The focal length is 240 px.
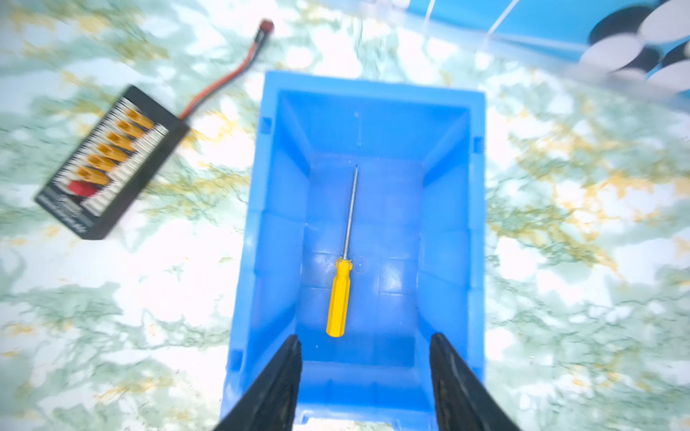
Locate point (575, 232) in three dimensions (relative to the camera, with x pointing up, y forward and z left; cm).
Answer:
(-2.2, 28.7, -26.8)

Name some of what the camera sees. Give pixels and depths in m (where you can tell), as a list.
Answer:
- small slim screwdriver (341,283): 0.237 m
- bright blue rectangular plastic bin (373,89)

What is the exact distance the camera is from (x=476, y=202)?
16.6cm

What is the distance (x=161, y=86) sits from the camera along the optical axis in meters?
0.274

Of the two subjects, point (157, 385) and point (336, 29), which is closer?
point (157, 385)

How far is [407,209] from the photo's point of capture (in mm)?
266

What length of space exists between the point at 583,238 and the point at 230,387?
38.1 cm

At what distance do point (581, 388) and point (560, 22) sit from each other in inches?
15.54

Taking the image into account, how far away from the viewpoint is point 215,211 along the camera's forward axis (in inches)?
10.25

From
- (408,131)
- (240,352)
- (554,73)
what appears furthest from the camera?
(554,73)

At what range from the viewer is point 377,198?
0.871 ft

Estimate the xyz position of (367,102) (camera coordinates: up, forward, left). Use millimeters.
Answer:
(76, 180, -13)

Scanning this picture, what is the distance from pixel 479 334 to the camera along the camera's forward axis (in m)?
0.154

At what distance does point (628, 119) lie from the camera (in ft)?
1.018

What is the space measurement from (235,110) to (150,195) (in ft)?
0.415

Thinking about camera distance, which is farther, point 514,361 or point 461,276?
point 514,361

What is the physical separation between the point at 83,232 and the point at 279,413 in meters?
0.290

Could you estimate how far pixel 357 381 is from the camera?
21.9 cm
